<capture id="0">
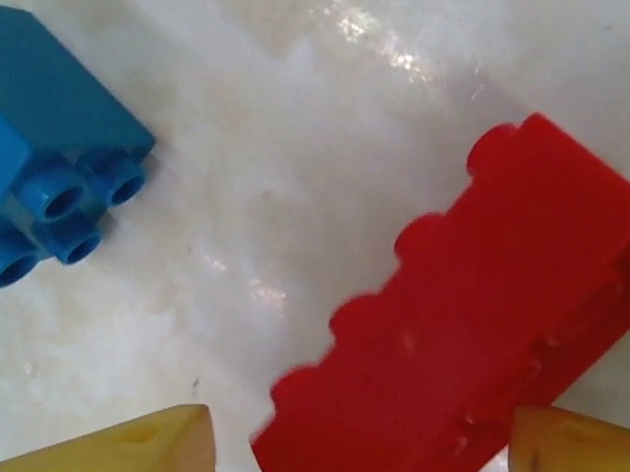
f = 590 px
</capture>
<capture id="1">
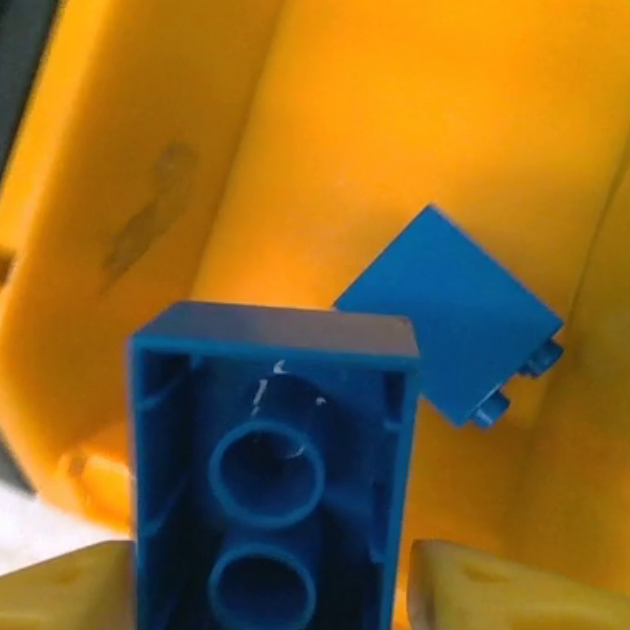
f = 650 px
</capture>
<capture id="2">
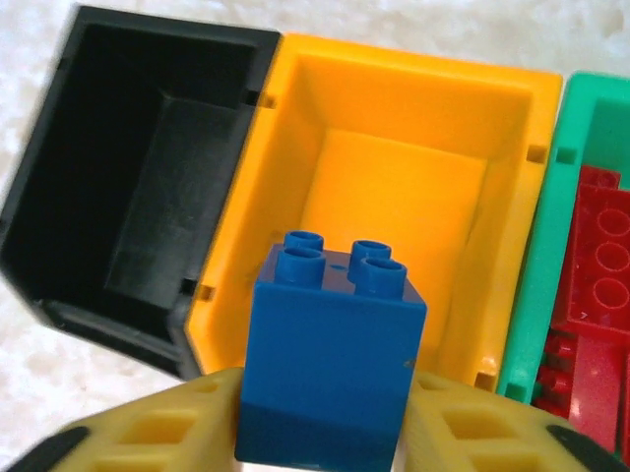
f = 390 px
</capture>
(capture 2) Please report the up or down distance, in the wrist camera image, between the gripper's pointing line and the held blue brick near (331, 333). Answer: A correction of 0.027 meters up.
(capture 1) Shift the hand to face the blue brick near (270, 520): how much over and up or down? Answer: 0.001 meters left and 0.018 meters up.
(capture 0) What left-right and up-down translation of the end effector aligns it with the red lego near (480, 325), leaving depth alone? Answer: Go 0.014 meters right and 0.029 meters up.
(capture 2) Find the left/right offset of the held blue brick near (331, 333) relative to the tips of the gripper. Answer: Roughly 0.002 meters right for the held blue brick near (331, 333).
